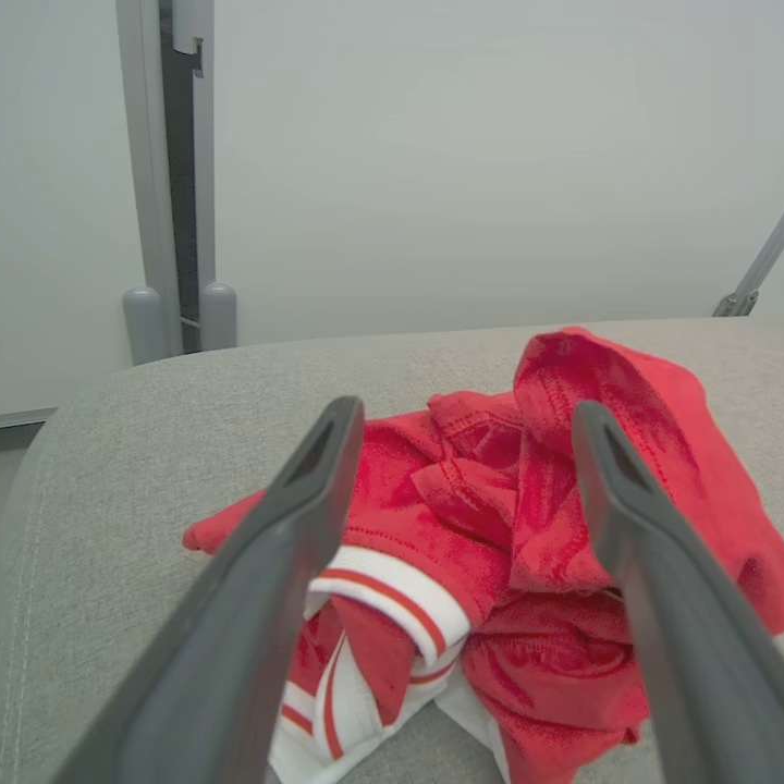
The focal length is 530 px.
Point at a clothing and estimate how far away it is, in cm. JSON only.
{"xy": [463, 578], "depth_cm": 17.0}
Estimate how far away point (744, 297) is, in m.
1.212
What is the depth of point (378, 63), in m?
0.553
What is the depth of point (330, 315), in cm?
74.2
